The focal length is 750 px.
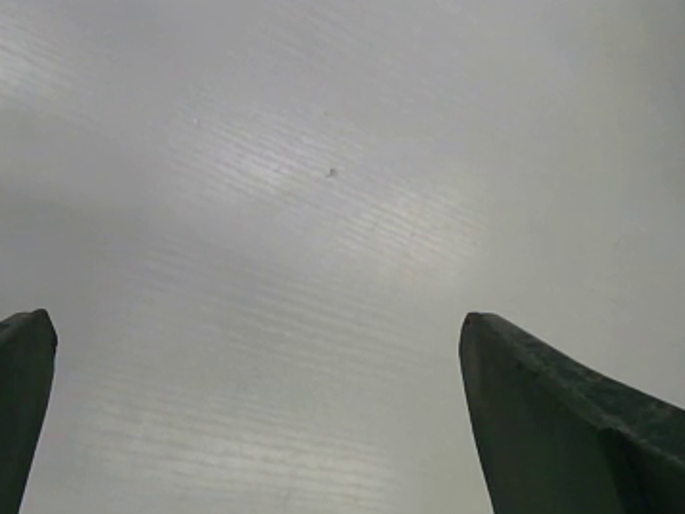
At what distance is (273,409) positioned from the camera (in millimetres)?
292

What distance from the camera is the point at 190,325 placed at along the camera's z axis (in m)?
0.272

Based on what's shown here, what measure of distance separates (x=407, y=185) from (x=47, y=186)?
0.451 ft

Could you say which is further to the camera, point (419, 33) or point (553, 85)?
point (553, 85)

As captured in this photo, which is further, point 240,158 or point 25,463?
point 240,158

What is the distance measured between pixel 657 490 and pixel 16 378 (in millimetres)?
100

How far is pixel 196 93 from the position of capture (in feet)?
0.851

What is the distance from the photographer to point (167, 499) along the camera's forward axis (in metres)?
0.279

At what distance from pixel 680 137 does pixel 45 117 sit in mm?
282

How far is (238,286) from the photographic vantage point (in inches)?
10.94

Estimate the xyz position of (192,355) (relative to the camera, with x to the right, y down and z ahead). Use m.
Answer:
(-0.055, 0.036, 0.274)

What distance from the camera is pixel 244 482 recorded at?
29.2 cm

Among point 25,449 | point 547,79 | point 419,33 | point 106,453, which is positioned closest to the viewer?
point 25,449

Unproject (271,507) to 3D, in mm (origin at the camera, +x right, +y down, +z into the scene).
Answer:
(-29, 99, 298)

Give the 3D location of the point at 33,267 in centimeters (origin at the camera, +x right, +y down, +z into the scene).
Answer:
(-10.4, 0.4, 24.5)

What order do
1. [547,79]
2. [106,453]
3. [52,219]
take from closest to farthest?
[52,219] → [106,453] → [547,79]

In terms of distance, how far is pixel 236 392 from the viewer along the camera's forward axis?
0.932ft

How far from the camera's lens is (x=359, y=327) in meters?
0.303

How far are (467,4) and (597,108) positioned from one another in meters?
0.080

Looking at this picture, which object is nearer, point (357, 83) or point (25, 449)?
point (25, 449)

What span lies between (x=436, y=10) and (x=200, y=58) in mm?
97

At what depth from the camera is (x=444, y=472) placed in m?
0.333

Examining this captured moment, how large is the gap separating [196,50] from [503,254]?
0.510 ft
